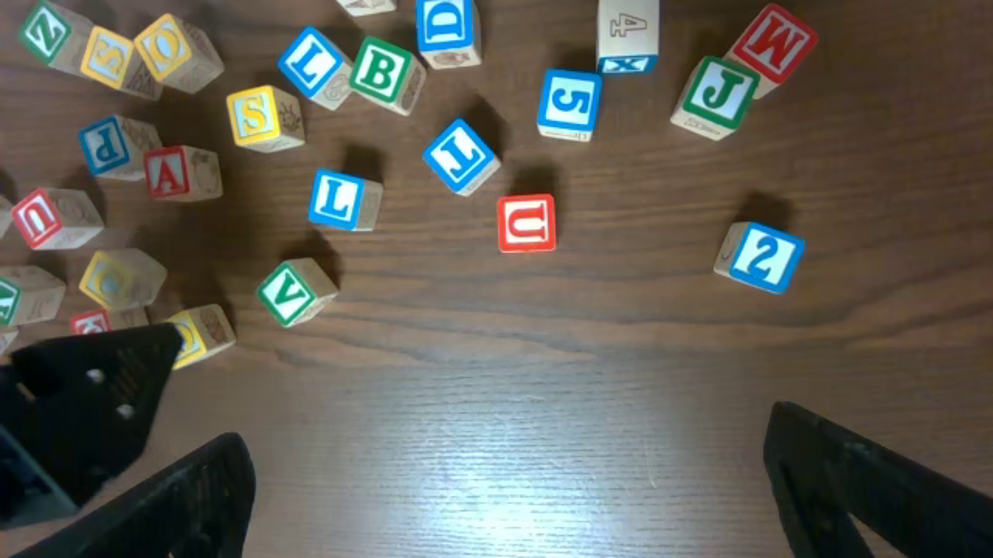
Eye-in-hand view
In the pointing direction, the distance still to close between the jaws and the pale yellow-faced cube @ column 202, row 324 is 201 millimeters.
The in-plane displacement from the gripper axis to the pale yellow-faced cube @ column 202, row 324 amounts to 183 millimeters left and 87 millimeters down.
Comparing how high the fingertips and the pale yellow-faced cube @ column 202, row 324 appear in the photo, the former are lower.
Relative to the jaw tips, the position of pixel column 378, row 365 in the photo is higher.
